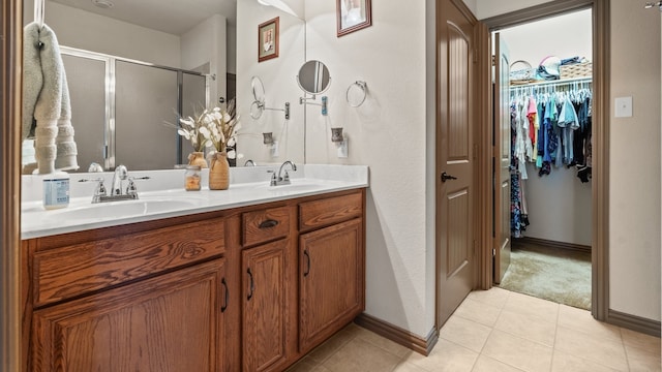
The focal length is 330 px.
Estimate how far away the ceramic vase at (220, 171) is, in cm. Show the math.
Edges: (219, 152), (218, 190)
Real size ≈ 19.4 cm
Apparent size = sqrt((219 - 218)^2 + (190 - 152)^2) = 38 px
Depth = focal length * real size / apparent size = 330 * 19.4 / 38 = 168.5 cm
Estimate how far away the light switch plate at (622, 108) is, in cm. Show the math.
Edges: (623, 96), (623, 117)
Real size ≈ 11.8 cm
Apparent size = 117 - 96 = 21 px
Depth = focal length * real size / apparent size = 330 * 11.8 / 21 = 185.4 cm
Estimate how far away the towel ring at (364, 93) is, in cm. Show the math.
Edges: (357, 80), (357, 107)
Real size ≈ 16.1 cm
Apparent size = 107 - 80 = 27 px
Depth = focal length * real size / apparent size = 330 * 16.1 / 27 = 196.8 cm
